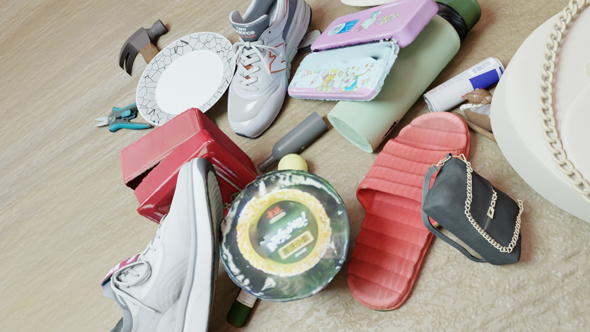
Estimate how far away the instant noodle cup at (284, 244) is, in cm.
47.9
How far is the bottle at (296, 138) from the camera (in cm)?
59.6
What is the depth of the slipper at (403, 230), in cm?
48.3
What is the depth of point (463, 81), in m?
0.51
